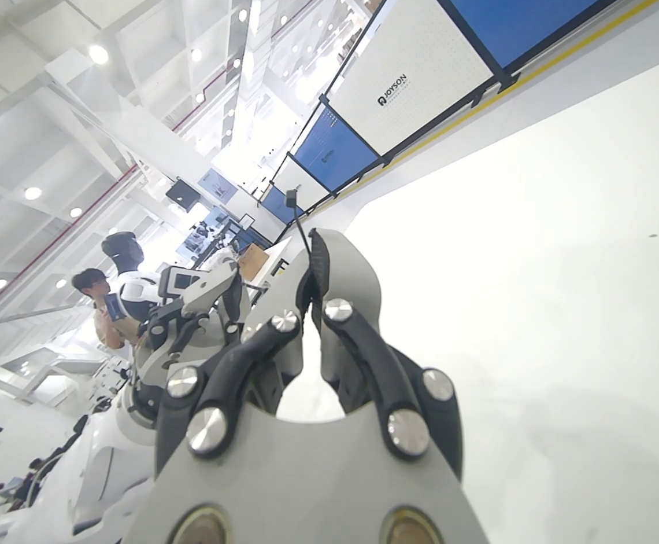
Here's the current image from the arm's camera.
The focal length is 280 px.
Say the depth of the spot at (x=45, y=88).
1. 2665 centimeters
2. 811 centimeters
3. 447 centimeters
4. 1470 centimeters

3. 447 centimeters

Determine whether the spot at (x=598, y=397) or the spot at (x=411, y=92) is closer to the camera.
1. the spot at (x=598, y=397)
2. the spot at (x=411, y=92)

1. the spot at (x=598, y=397)

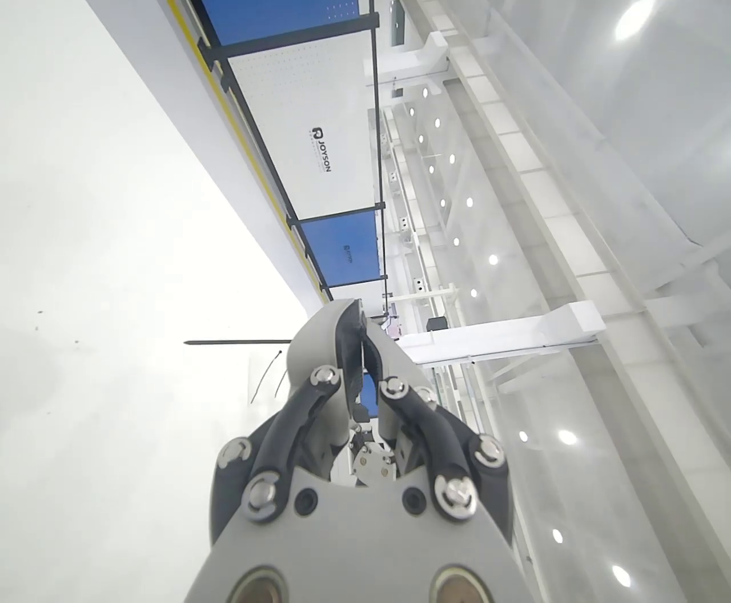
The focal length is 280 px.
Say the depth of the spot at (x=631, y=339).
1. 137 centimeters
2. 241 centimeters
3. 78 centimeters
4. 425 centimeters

2. 241 centimeters

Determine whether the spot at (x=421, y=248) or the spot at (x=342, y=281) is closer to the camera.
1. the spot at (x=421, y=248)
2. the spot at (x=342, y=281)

2. the spot at (x=342, y=281)

